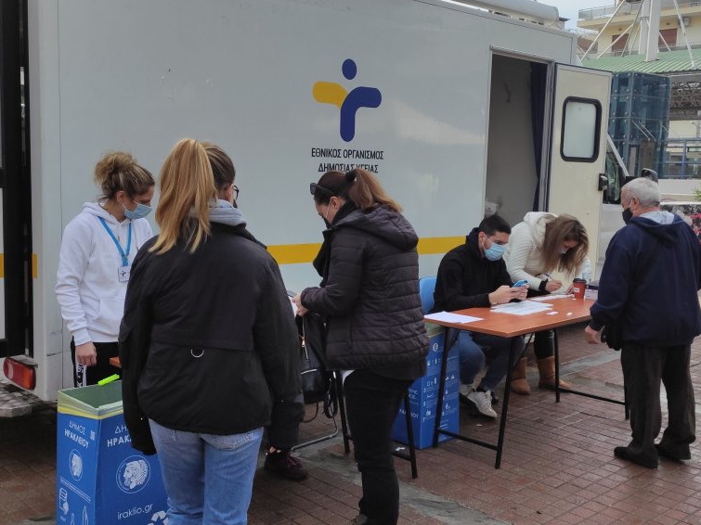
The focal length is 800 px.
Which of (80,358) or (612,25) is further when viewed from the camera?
(612,25)

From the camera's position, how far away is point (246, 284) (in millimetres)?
2554

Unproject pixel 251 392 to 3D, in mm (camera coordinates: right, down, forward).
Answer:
(-314, 414, 2543)

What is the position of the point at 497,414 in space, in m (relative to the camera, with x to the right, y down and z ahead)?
(1.08, 1.12, 5.85)

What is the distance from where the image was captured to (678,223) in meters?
4.74

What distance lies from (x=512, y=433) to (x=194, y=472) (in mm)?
3314

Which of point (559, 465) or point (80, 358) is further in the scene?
point (559, 465)

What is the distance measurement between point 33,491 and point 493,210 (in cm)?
541

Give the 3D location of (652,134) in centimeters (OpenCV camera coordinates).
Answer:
(679, -289, 1794)

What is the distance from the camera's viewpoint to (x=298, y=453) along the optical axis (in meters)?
4.96

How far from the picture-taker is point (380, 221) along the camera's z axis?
3.30 m

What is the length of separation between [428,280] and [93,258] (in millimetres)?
2402

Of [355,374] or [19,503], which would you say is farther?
[19,503]

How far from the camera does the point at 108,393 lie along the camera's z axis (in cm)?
350

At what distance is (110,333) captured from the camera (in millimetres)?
4063

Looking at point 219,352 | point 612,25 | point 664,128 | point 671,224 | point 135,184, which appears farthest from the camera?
point 612,25

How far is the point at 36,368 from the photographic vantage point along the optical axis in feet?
14.1

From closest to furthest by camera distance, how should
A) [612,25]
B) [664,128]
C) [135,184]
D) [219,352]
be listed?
[219,352], [135,184], [664,128], [612,25]

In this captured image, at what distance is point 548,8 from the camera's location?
7.01 m

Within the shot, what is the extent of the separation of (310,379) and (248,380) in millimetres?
1882

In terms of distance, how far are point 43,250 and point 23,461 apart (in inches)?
54.8

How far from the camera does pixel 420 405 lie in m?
5.08

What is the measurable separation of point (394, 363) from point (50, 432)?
2.89 meters
